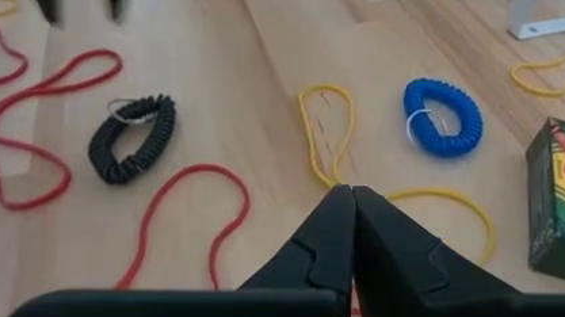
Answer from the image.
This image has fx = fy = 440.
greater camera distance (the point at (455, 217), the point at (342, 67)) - the point at (342, 67)
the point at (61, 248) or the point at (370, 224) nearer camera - the point at (370, 224)
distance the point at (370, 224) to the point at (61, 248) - 16 cm
